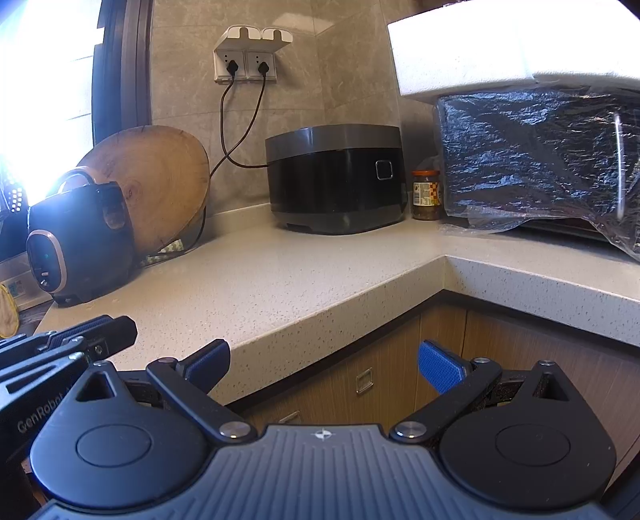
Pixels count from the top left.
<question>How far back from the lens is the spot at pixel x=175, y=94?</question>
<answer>62.6 centimeters.</answer>
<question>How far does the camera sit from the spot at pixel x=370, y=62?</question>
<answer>It's roughly 70.7 centimeters from the lens.</answer>
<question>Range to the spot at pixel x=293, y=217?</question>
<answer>I'd say 65.2 centimeters.</answer>
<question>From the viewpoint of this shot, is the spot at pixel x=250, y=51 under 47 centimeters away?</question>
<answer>No.</answer>
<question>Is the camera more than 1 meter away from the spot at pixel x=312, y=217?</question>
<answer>No.</answer>
